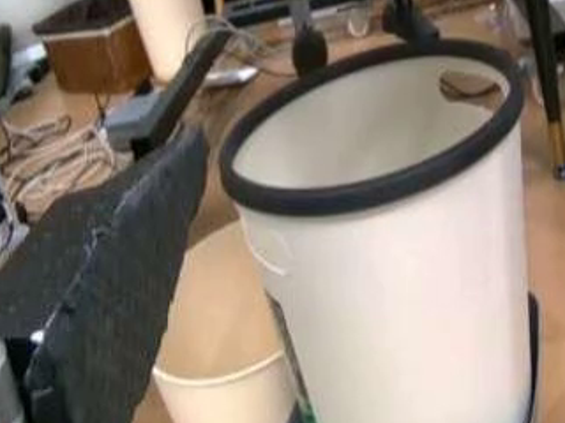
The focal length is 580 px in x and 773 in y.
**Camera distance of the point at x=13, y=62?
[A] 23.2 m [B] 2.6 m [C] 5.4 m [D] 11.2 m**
[B] 2.6 m

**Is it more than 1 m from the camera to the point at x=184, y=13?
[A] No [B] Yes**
[B] Yes

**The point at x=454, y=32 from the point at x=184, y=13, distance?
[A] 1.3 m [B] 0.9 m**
[B] 0.9 m

